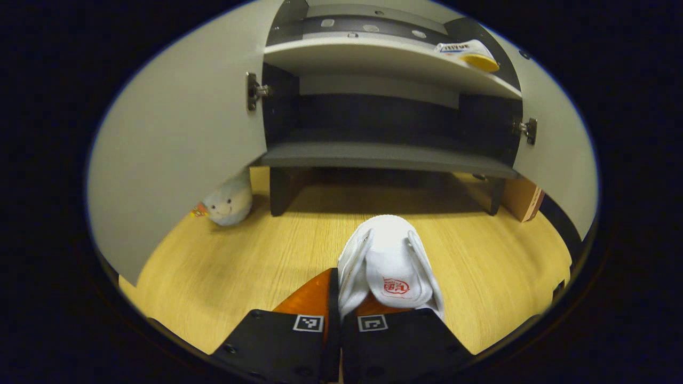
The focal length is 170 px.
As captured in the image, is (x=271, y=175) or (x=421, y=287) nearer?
(x=421, y=287)

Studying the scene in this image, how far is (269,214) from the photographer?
295 mm

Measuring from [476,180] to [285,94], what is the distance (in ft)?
1.934

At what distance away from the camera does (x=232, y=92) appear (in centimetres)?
12.1

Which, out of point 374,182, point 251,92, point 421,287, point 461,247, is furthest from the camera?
point 374,182

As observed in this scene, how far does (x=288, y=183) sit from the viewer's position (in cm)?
30.8

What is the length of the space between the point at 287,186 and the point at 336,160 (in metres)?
0.141

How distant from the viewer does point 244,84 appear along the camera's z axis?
132 mm

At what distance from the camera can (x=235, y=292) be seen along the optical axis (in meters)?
0.155

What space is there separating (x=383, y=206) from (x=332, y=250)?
0.464 ft

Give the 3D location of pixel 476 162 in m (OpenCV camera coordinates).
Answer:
(0.227, -0.062, 0.214)

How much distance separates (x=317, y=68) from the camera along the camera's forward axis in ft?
0.938

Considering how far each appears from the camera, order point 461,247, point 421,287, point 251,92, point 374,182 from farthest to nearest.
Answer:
1. point 374,182
2. point 461,247
3. point 251,92
4. point 421,287

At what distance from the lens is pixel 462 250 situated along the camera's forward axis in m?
0.205

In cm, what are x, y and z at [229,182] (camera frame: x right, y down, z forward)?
(-16.5, -2.2, 21.4)

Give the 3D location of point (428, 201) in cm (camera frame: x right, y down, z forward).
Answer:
(18.1, 1.6, 32.0)

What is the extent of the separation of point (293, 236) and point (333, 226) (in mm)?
66

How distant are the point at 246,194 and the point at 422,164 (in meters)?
0.274

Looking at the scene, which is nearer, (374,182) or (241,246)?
(241,246)

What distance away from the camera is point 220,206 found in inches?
8.60

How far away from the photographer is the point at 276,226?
26.7cm

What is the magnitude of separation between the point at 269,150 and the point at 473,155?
0.367 metres

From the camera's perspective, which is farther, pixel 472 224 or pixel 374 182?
pixel 374 182
